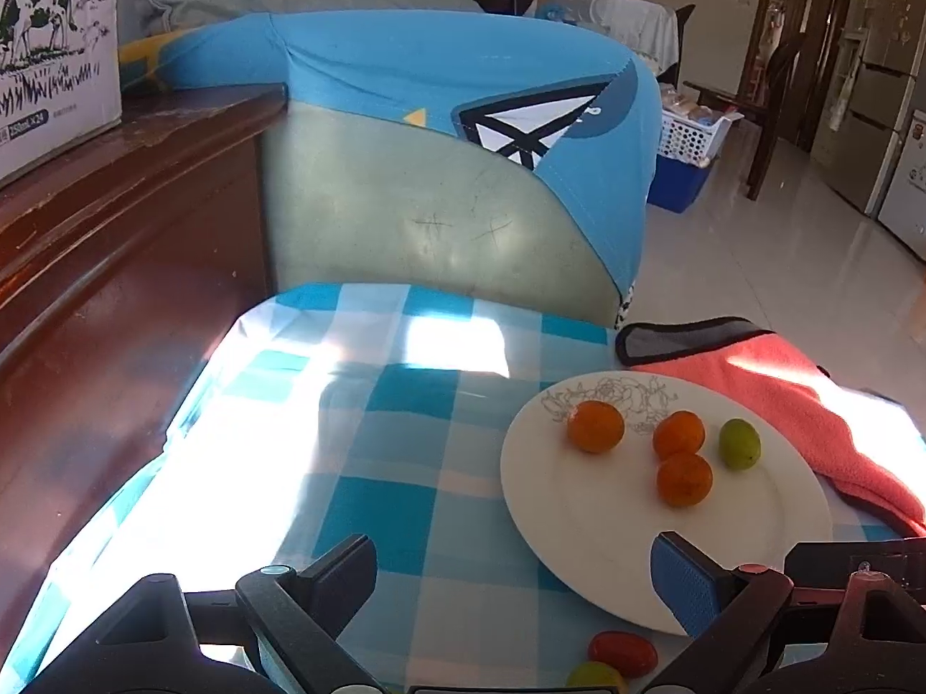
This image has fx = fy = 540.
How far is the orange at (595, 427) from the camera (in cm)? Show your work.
Physical size ≈ 3.5 cm
Edges: (566, 427), (624, 427)
Apparent size = 624 - 566 = 58 px
Distance from the camera = focal length · physical size / apparent size = 540 · 3.5 / 58 = 32.6 cm
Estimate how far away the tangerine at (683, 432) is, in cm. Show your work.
Physical size ≈ 3.4 cm
Edges: (652, 440), (705, 427)
Apparent size = √((705 - 652)² + (440 - 427)²) = 55 px
Distance from the camera = focal length · physical size / apparent size = 540 · 3.4 / 55 = 33.4 cm
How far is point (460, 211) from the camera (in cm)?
40.0
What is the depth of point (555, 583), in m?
0.26
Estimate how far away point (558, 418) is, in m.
0.33
